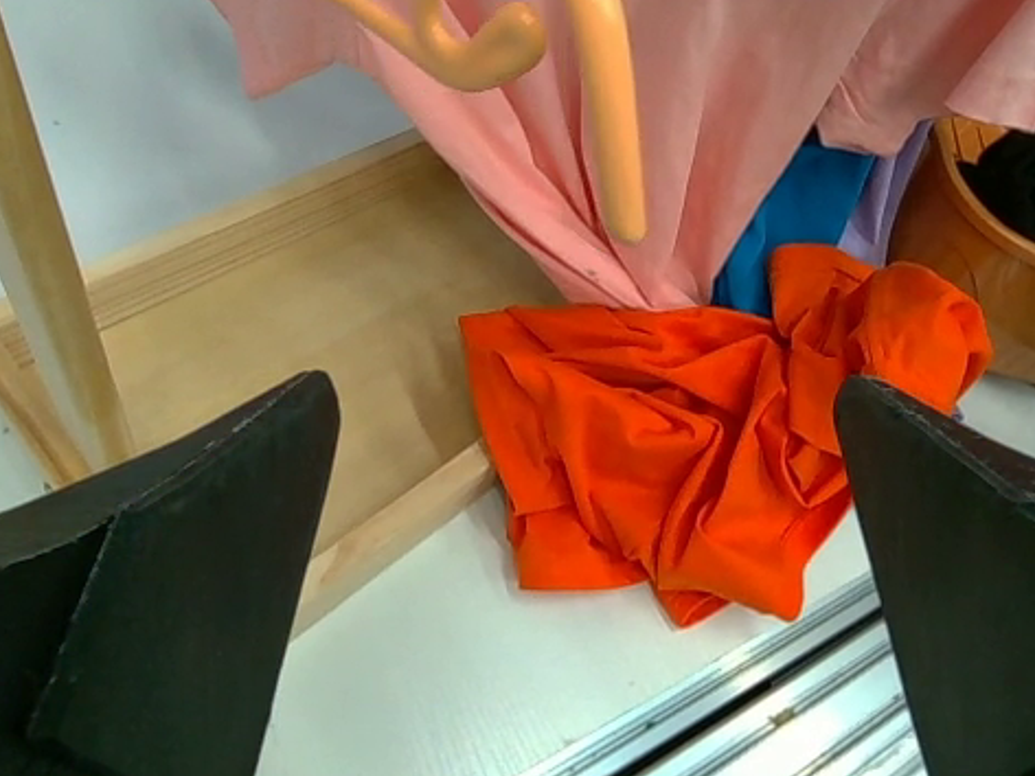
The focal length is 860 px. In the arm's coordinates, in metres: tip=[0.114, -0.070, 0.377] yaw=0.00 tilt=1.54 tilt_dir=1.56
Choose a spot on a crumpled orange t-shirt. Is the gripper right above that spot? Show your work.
Crumpled orange t-shirt: at (711, 437)
Spot straight below the gripper: (384, 765)
Offset right in the picture ≈ 0.151 m
Offset up in the picture ≈ 0.162 m
Picture right, in the arm's axes = (cos(yaw), sin(yaw)) = (cos(0.00), sin(0.00)) = (1.000, 0.000)
Picture up, in the arm's axes = (-sin(yaw), cos(yaw)) = (0.000, 1.000)
Move = offset right × picture right + offset up × picture up = 0.151 × (1.000, 0.000) + 0.162 × (0.000, 1.000) = (0.151, 0.162) m
Goal = tip + move = (0.114, -0.070) + (0.151, 0.162) = (0.265, 0.092) m
Distance to move = √(0.151² + 0.162²) = 0.221 m
Lined up (within 0.02 m)? 0.221 ≥ 0.02, so no
